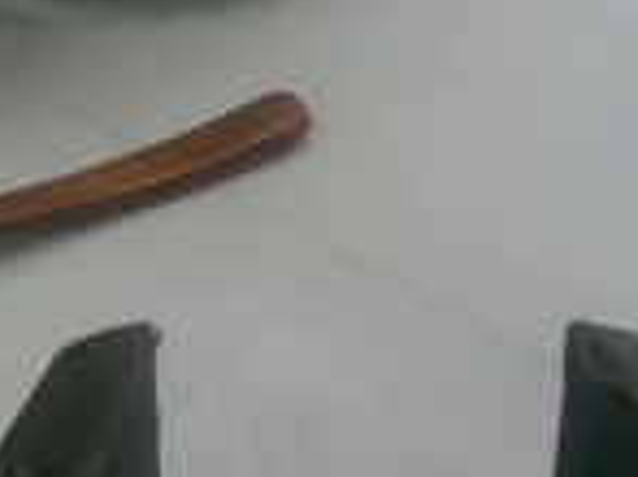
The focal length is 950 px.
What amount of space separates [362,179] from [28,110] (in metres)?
0.090

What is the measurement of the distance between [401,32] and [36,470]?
0.203 m

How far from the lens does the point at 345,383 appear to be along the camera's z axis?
175mm

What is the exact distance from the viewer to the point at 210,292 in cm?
19.3

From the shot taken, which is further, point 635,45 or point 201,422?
point 635,45

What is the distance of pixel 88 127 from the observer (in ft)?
0.771

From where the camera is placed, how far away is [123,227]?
0.209 metres

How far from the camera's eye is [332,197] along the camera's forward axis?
0.212 metres

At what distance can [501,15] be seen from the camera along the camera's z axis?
0.261 meters

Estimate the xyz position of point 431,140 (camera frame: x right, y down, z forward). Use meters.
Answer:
(0.026, -0.022, 0.224)

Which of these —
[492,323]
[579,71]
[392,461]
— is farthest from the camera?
[579,71]

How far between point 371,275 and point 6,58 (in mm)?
129

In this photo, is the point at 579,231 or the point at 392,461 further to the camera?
the point at 579,231

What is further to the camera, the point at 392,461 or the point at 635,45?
the point at 635,45

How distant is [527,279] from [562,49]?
81 millimetres

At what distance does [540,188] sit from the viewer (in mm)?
211

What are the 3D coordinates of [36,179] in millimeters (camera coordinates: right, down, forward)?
(-67, -14, 222)

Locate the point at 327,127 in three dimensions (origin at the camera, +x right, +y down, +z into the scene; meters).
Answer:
(0.002, -0.026, 0.230)

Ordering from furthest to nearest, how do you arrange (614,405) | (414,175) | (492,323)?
(414,175) → (492,323) → (614,405)

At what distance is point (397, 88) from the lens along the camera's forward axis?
24.0 centimetres

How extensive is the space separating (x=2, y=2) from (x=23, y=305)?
125 mm

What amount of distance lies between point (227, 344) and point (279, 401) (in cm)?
1.7

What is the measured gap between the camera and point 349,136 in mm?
228
